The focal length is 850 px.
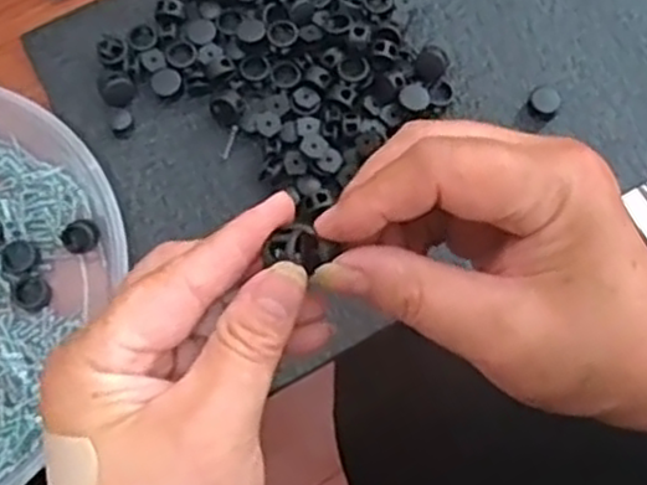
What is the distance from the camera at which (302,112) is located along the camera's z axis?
457mm

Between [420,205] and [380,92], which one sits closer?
[420,205]

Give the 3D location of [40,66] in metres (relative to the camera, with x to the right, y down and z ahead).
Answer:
(-0.161, -0.101, 0.485)

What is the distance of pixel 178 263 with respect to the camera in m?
0.256

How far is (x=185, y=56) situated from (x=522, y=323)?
296 millimetres

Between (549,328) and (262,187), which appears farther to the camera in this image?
(262,187)

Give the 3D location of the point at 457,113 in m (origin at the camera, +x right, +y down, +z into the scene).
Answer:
(0.075, -0.072, 0.464)

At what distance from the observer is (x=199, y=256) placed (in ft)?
0.840

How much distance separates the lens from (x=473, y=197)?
236 mm

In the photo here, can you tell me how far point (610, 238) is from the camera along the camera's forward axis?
24.0 cm

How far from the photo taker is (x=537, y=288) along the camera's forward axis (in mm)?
241

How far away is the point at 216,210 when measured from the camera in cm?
45.3

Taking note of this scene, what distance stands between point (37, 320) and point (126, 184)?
8.3 cm

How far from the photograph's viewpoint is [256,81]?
1.536 feet

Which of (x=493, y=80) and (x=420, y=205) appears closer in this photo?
(x=420, y=205)

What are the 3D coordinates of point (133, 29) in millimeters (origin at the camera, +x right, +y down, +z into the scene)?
(-109, -122, 482)

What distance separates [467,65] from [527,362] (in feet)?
0.878

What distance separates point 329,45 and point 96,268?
174 millimetres

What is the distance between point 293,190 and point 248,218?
19.0 cm

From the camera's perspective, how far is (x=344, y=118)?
0.451m

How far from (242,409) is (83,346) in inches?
1.94
